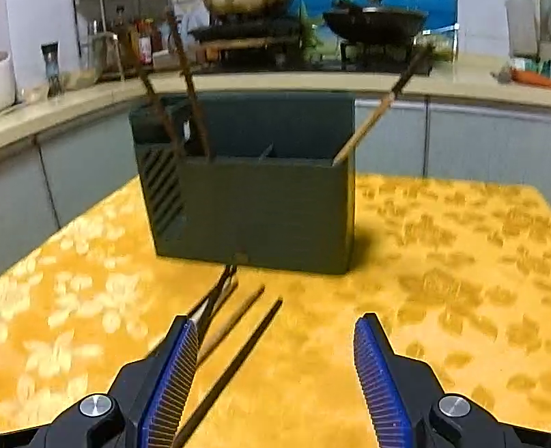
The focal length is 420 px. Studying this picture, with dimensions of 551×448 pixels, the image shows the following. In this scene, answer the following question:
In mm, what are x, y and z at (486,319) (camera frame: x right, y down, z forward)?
(175, 80, 313)

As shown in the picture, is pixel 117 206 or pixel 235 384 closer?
pixel 235 384

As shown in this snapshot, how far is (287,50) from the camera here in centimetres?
134.1

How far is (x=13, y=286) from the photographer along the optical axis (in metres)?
0.400

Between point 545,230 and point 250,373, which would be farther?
point 545,230

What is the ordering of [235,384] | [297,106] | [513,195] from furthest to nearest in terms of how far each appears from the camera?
[513,195] > [297,106] > [235,384]

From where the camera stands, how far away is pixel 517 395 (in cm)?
23.8

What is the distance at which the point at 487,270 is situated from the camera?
378 mm

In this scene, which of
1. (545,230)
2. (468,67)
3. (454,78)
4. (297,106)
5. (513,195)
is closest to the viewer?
(297,106)

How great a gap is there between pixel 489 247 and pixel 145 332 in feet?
1.172

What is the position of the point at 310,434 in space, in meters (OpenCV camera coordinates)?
(0.021, 0.129, 0.235)

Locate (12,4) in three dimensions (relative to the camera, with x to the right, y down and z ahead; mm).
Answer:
(-837, -700, 1014)

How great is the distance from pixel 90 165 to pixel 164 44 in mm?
723

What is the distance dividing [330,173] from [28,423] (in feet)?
1.009

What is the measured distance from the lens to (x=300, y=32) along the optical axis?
4.671 feet

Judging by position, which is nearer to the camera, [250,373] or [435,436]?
[435,436]

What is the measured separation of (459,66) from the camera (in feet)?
3.890

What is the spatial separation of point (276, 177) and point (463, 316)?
19.9cm

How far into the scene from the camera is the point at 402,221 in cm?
48.3

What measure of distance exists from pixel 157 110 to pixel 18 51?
1119 mm

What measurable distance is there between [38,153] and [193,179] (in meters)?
0.668

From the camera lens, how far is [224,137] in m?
0.404

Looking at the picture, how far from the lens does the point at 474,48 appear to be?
128.4 centimetres
